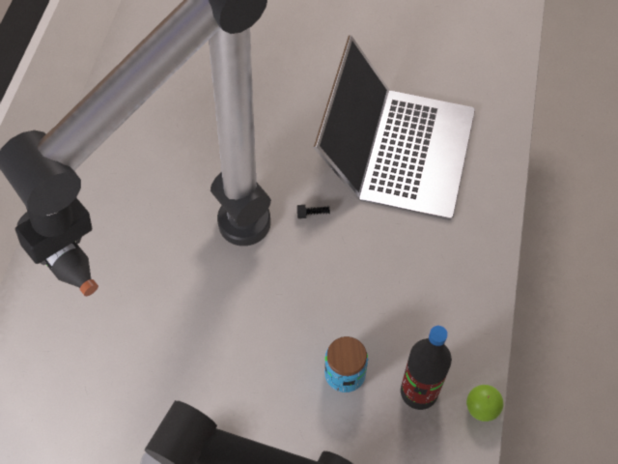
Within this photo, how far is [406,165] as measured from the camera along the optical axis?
6.327 feet

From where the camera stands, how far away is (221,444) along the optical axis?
1099 millimetres

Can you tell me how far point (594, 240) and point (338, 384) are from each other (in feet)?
4.658

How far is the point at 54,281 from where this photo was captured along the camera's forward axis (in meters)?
1.806

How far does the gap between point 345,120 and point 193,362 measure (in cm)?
61.4

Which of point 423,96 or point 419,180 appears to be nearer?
point 419,180

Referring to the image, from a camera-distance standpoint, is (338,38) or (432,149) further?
(338,38)

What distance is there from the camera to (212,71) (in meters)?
1.410

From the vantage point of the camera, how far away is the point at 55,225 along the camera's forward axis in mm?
1361

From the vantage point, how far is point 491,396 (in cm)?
161.1

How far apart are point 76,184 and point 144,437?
1.952 feet

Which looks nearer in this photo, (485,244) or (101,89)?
(101,89)

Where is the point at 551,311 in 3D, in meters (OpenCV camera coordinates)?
(0.751, 0.246, 2.613)

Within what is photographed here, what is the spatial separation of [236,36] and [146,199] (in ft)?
2.222

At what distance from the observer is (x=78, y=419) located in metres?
1.660

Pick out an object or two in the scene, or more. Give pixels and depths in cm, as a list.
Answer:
- bottle (426, 370): 149.3 cm
- laptop (393, 141): 196.1 cm

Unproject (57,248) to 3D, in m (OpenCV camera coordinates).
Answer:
(-0.426, 0.029, 1.431)

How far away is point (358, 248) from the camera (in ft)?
6.036
